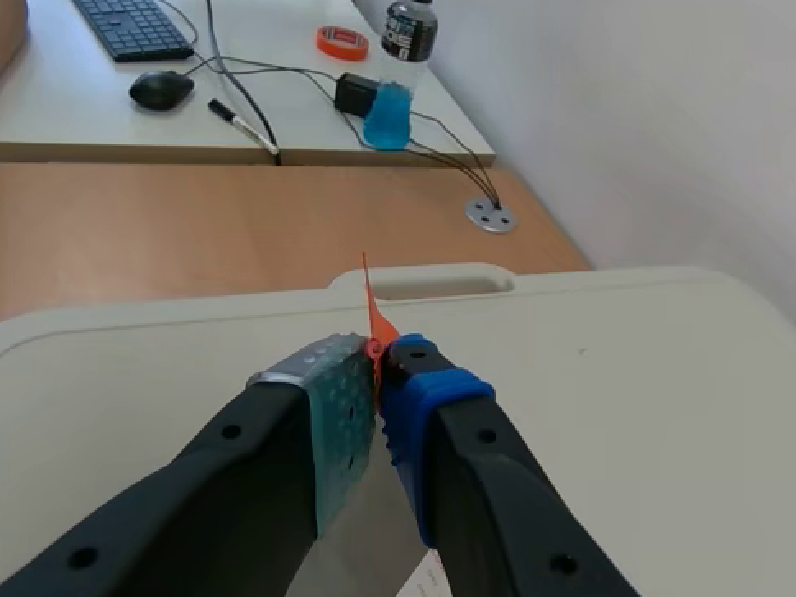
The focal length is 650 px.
**Question:** the blue solution, width
Use a full sentence.
**Answer:** The physical width of the blue solution comes out to 2.3 in.

**Question:** Give an estimate of the overall length of the blue solution. Use a full sentence.
**Answer:** The actual length of the blue solution is close to 3.6 in.

**Question:** How far from the blue solution @ (388, 123) is the small bottle @ (409, 36)? Use a full sentence.
**Answer:** The distance separating the small bottle @ (409, 36) and the blue solution @ (388, 123) is roughly 5.1 in.

